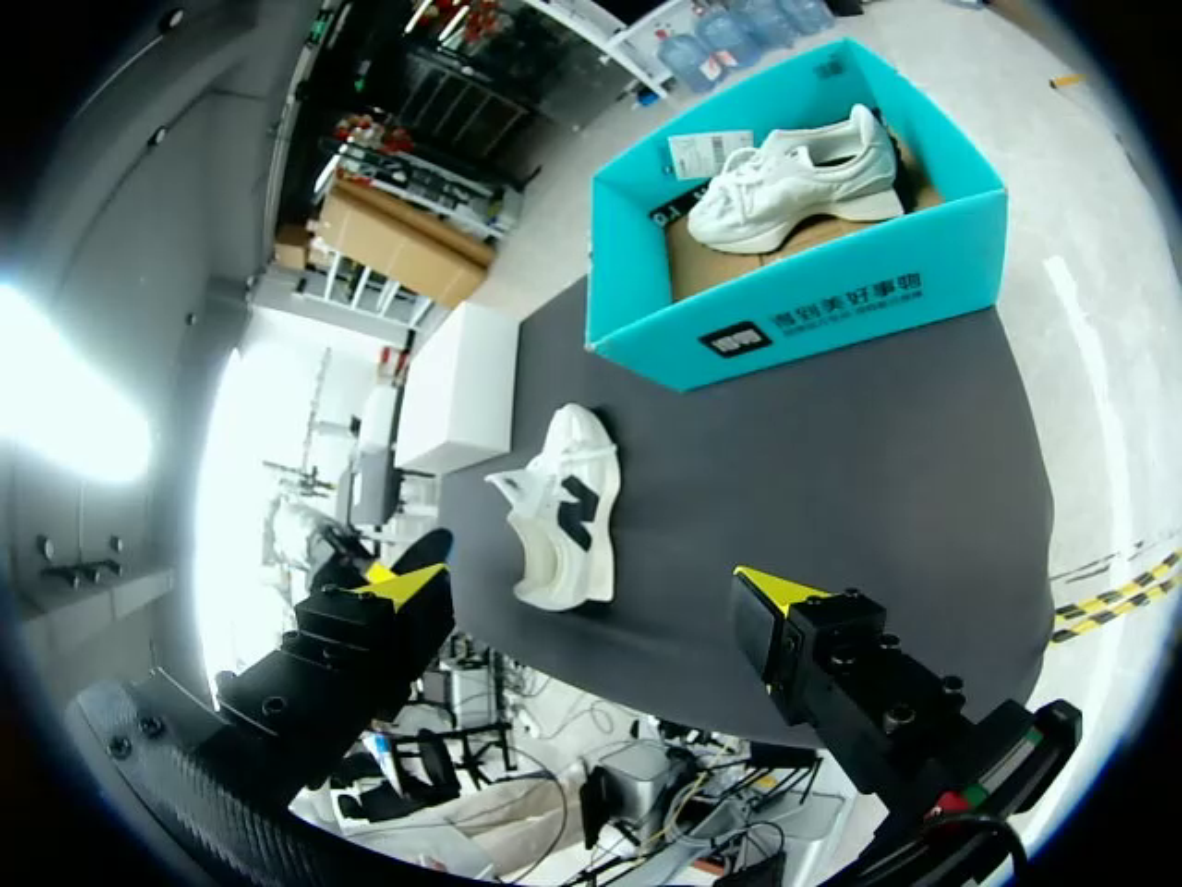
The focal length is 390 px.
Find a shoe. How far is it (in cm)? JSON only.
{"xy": [562, 509], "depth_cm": 48.9}
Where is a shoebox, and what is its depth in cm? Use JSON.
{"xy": [811, 324], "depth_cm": 29.7}
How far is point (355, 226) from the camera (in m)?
2.633
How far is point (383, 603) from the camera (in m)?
0.075
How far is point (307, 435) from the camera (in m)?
3.308
